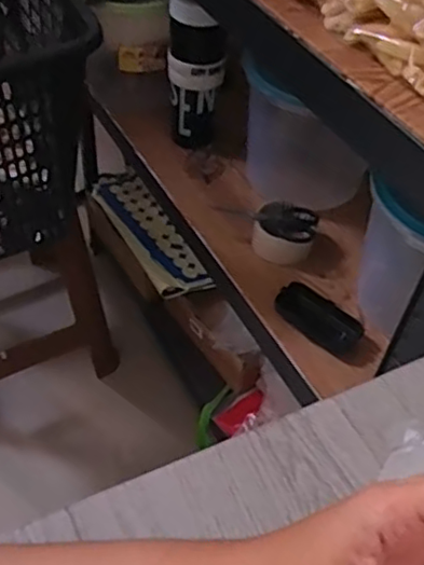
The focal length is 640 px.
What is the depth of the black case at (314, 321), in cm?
80.3
